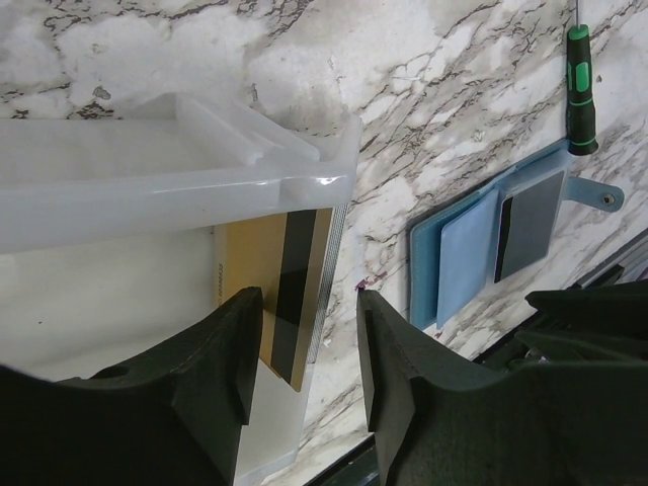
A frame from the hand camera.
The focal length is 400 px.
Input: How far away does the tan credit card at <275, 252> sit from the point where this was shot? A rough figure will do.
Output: 13 centimeters
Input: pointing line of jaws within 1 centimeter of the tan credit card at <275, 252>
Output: No
